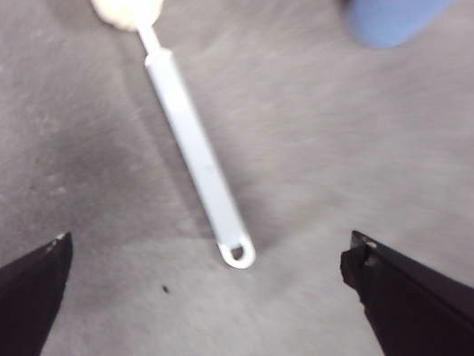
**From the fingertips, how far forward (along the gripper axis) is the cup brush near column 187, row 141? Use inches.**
6 inches from the fingertips.

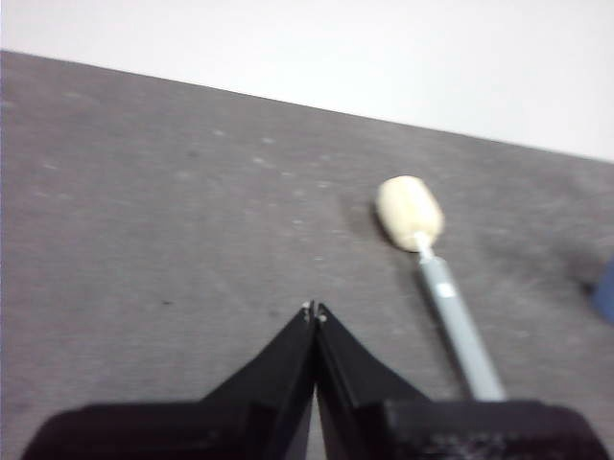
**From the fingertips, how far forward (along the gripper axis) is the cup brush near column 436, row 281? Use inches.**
8 inches from the fingertips.

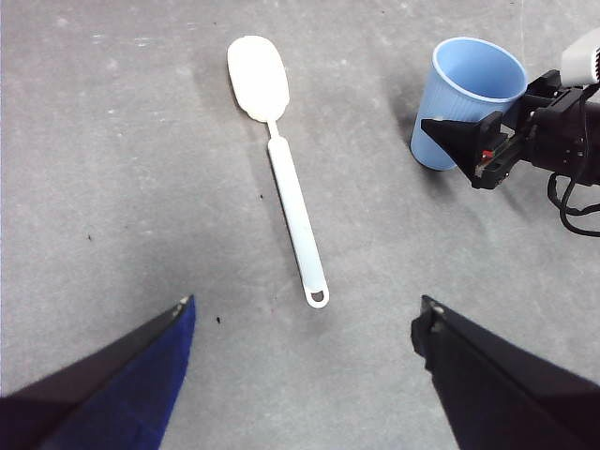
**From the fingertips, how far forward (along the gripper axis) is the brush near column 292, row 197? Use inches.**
10 inches from the fingertips.

